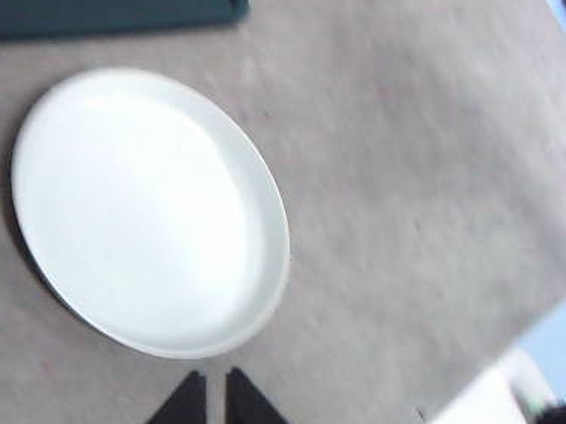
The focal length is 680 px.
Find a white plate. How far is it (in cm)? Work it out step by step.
Position in the image: (150, 210)
Opposite edges: (63, 83), (237, 344)
Apparent span = sqrt((237 - 63)**2 + (344 - 83)**2) = 314 px
Actual span ~ 18.6 cm
Depth = focal length * actual span / apparent span = 680 * 18.6 / 314 = 40.3 cm
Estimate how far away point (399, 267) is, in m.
0.540
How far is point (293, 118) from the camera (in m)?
0.538
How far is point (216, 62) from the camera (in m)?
0.512
